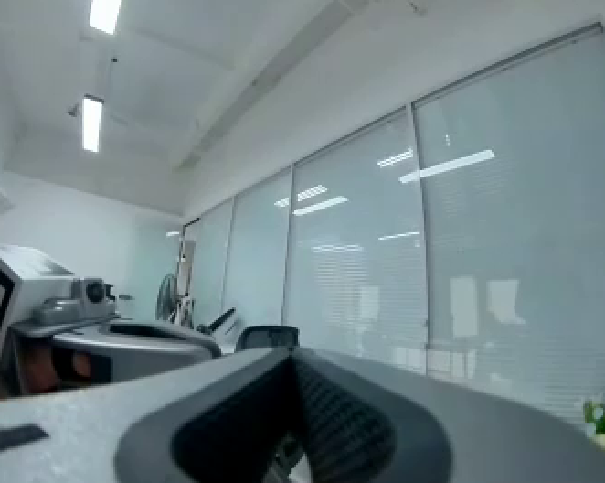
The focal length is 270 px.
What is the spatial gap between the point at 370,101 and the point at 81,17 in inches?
103.74

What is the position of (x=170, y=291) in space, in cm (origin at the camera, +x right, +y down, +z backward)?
(-183.4, 72.3, -365.5)

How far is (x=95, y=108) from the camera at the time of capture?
2.251m

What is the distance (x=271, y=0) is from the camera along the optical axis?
1.815 m

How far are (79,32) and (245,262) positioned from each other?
9.167 ft

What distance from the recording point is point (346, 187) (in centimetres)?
186.9

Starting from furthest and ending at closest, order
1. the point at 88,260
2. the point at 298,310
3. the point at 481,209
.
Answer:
the point at 88,260 > the point at 298,310 > the point at 481,209

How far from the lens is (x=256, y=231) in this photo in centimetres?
268.8

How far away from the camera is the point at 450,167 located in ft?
4.226

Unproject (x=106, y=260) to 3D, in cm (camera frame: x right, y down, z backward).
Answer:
(-301.1, 34.4, -377.2)

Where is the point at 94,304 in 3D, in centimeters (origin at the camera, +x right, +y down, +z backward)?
(-16.3, 5.2, -18.7)

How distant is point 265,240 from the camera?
8.287ft

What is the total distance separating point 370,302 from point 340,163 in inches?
40.00

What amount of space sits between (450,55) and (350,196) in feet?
3.564

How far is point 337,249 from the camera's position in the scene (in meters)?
1.834

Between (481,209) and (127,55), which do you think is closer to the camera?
(481,209)

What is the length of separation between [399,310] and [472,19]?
1724mm

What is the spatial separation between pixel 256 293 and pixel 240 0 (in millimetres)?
2576

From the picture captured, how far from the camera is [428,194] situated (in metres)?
1.370

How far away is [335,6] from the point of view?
6.032 ft

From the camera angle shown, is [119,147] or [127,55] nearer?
[127,55]

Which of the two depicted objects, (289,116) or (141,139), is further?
(141,139)

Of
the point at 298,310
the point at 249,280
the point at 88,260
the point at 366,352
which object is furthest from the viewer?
the point at 88,260
